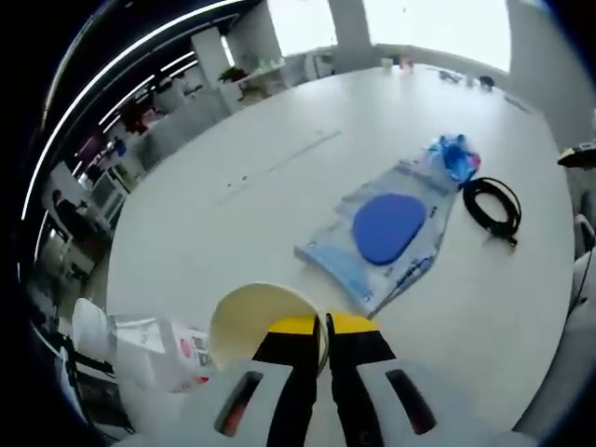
Along the camera's viewing axis, the spot at [203, 85] is 3.211 meters out.
The vector from the paper cup @ [265, 319] to the table @ [279, 168] has a length of 0.306 meters.
The image puts the paper cup @ [265, 319] at a depth of 0.108 meters.
The camera's distance to the spot at [264, 290] comes out to 0.108 meters.
Measured from the camera, the table @ [279, 168] is 0.359 meters away.
The distance from the spot at [264, 290] to the spot at [397, 127] is 0.439 meters.
